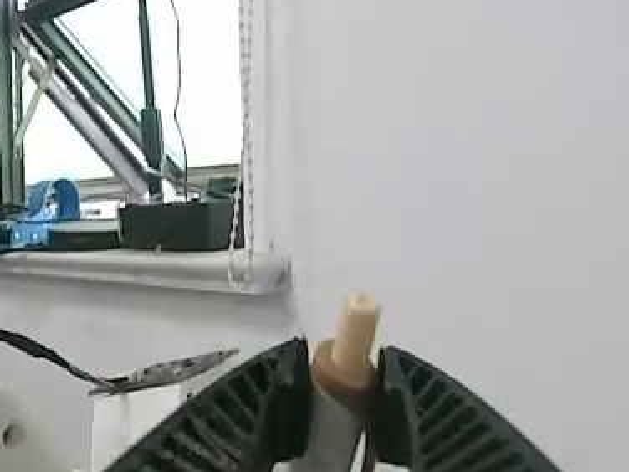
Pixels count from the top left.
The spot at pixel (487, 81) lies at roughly 53.5cm from the camera.
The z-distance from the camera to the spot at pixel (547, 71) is 50.1cm.
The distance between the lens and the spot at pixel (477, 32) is 53.9cm.
